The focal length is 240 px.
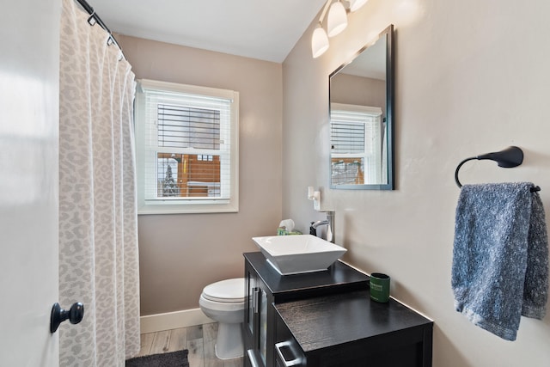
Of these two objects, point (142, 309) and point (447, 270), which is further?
point (142, 309)

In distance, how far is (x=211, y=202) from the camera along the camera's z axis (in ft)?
7.47

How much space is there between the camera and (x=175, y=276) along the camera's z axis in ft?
7.09

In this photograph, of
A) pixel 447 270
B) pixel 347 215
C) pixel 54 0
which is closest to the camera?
pixel 54 0

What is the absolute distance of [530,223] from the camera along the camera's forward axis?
1.90 feet

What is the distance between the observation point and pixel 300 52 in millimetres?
2053

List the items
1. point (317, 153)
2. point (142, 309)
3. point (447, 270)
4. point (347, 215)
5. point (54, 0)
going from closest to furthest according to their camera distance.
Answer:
point (54, 0)
point (447, 270)
point (347, 215)
point (317, 153)
point (142, 309)

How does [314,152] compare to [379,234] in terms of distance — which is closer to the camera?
[379,234]

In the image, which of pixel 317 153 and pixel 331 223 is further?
pixel 317 153

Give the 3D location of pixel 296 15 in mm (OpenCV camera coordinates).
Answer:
(160, -1271, 1791)

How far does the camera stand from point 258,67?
2420mm

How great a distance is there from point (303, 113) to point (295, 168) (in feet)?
1.63

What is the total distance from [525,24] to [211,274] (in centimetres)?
245

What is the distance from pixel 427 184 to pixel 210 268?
1.98 metres

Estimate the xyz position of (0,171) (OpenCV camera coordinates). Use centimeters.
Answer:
(-46, -2, 40)

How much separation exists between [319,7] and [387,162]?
52.0 inches

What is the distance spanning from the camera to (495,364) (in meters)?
0.70

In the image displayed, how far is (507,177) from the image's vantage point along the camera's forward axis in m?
0.69

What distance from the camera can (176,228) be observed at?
2.16 meters

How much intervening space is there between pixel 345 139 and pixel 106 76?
151 cm

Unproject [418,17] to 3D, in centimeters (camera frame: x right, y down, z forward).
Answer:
(59, -68, 97)

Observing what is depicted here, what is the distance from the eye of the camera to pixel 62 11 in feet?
3.45

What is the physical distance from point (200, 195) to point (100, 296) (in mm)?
1112
